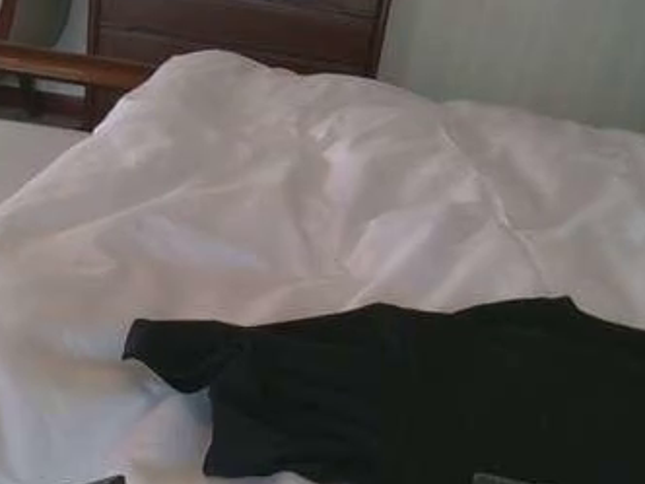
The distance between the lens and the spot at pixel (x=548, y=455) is 40.1 cm.
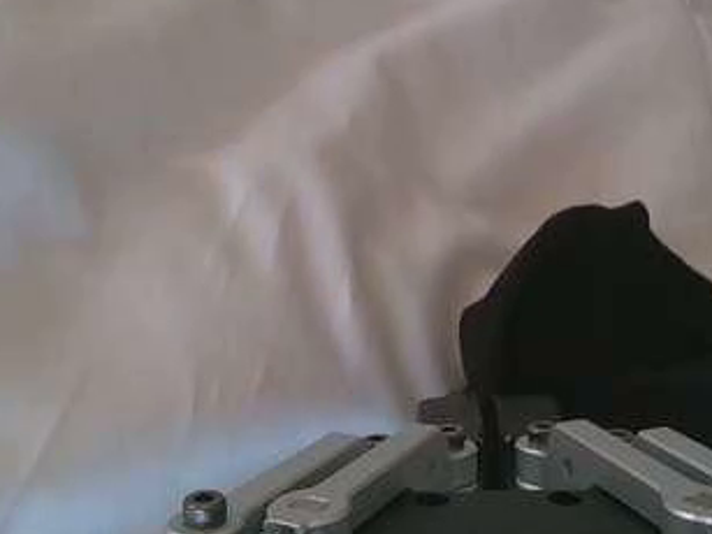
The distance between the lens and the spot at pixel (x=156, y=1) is 26.7 cm.
